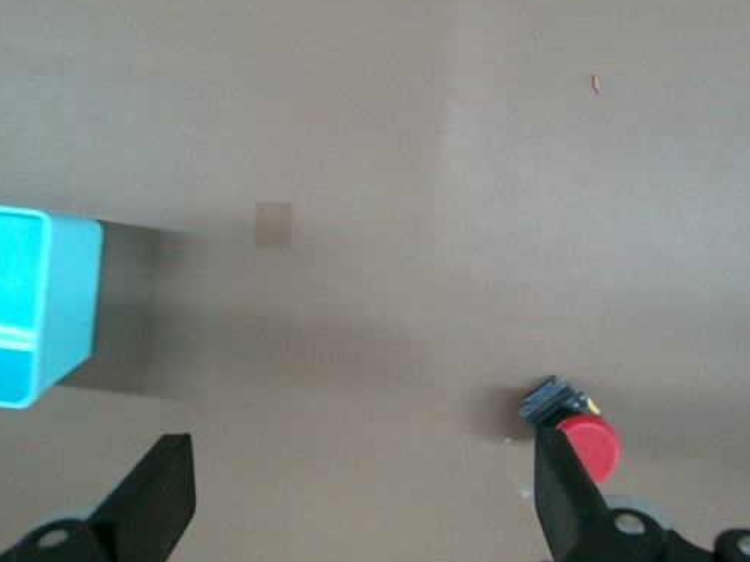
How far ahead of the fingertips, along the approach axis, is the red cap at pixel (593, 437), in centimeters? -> 14.3 cm
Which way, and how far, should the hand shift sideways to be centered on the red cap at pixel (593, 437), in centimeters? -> right by 11.3 cm
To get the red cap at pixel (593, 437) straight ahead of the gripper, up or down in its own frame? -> down
